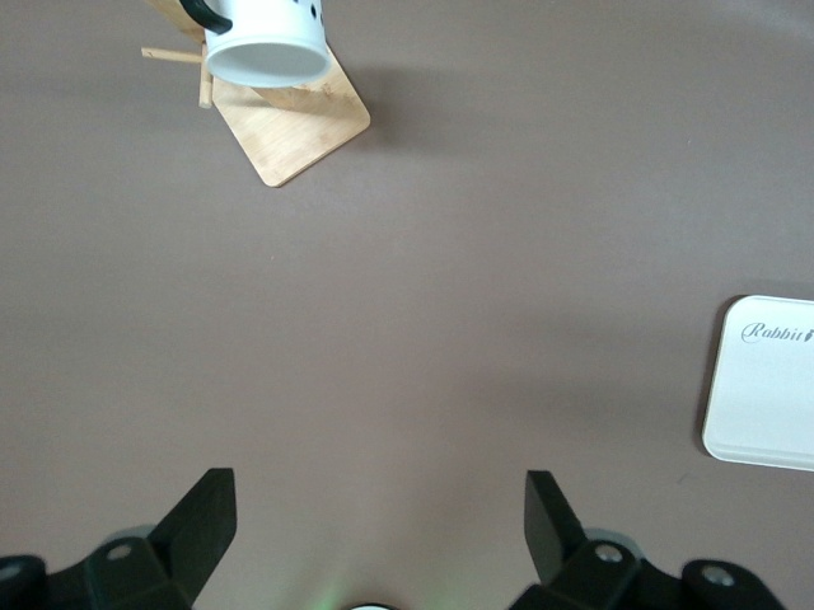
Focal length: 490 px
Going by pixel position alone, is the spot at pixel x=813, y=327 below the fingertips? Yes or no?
No.
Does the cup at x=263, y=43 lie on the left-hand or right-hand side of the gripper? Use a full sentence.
The cup at x=263, y=43 is positioned to the gripper's left.
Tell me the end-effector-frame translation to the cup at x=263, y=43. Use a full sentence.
Move the gripper 9.3 centimeters to the left, 23.2 centimeters up and 19.8 centimeters forward.
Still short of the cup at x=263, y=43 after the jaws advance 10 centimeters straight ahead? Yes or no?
yes
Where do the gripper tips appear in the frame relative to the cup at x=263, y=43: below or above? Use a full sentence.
The gripper tips appear below the cup at x=263, y=43 in the frame.
